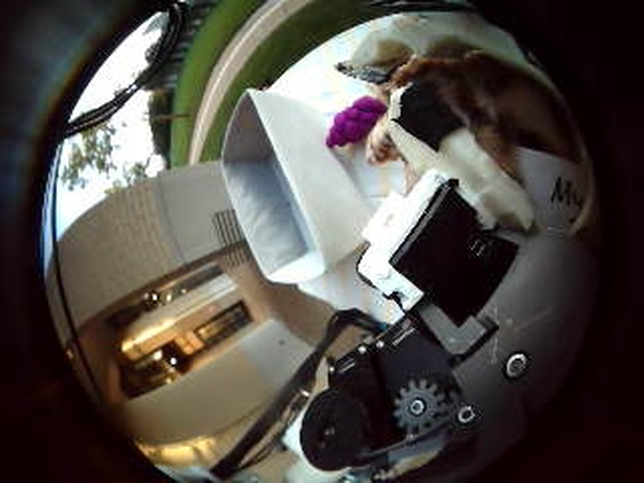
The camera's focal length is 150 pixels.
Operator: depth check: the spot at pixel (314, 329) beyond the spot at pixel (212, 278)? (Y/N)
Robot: N.
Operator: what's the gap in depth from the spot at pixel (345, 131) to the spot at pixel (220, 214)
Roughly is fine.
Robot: Around 1.0 m deeper.
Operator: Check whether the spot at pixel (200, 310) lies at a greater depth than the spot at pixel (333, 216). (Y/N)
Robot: Y.
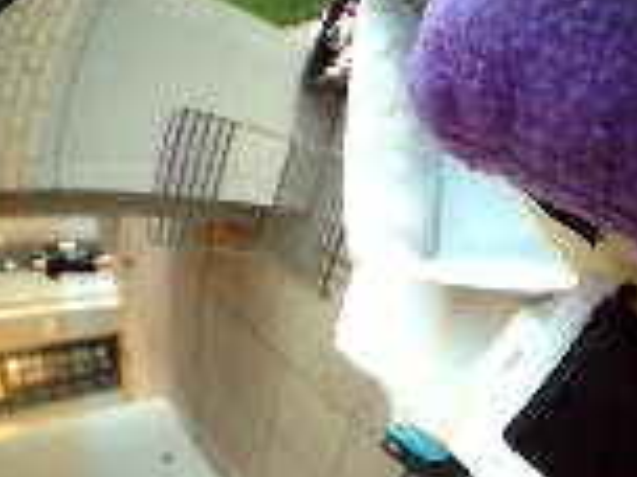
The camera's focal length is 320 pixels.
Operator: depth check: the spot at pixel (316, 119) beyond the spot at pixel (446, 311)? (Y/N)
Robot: Y.
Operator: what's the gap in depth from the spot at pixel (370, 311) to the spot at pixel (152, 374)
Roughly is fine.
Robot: Around 3.7 m deeper.
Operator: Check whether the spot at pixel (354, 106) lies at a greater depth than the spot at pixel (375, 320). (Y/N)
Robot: N.
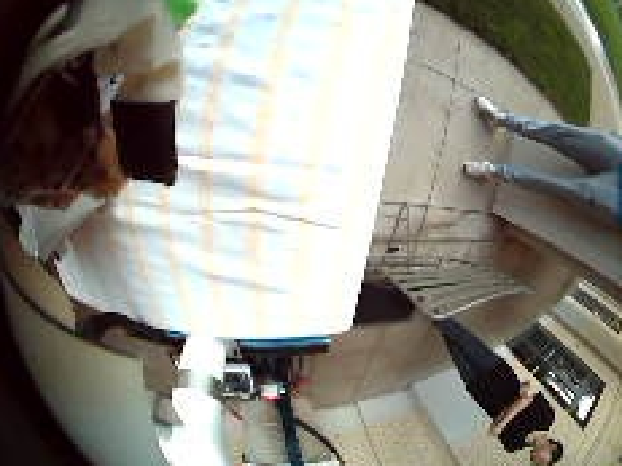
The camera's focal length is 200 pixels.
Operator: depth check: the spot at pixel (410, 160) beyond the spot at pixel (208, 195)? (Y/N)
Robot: Y.
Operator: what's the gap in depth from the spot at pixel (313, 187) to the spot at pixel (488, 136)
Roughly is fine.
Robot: Around 0.7 m deeper.
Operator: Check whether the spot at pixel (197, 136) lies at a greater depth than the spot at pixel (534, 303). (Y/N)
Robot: N.
